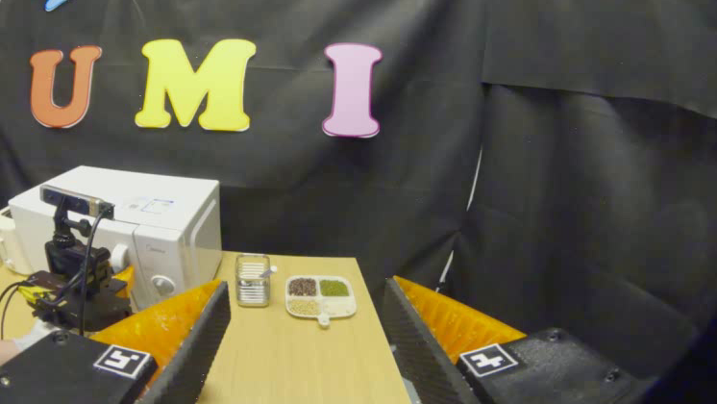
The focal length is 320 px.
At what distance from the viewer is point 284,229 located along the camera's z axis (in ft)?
3.04

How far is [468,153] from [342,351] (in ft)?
2.47

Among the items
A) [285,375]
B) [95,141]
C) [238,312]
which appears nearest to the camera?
[285,375]

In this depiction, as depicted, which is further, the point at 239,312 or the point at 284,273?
the point at 284,273

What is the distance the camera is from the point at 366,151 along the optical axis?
89.4cm

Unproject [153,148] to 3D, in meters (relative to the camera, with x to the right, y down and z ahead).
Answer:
(-0.604, -0.168, 0.751)

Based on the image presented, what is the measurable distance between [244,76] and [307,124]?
0.24m

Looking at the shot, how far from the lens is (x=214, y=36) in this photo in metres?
0.68

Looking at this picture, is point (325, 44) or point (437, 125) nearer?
point (325, 44)

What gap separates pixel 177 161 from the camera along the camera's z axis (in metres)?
0.78

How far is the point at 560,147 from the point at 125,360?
851mm

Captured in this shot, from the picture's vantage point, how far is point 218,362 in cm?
44.4

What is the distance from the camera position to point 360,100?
835mm

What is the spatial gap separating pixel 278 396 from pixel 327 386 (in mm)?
88

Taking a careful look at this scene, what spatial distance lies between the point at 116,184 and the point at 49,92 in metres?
0.53

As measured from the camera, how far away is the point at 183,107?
2.429ft

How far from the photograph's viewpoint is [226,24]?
0.68 meters

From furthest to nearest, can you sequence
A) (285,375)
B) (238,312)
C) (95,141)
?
(95,141) > (238,312) > (285,375)

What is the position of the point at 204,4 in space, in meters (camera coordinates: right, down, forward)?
(-0.420, -0.645, 0.628)

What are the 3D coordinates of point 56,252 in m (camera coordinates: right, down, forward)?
(-0.368, 0.093, 0.240)

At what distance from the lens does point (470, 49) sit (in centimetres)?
80.8

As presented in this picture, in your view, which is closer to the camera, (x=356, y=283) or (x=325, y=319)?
(x=325, y=319)

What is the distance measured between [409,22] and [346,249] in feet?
2.71
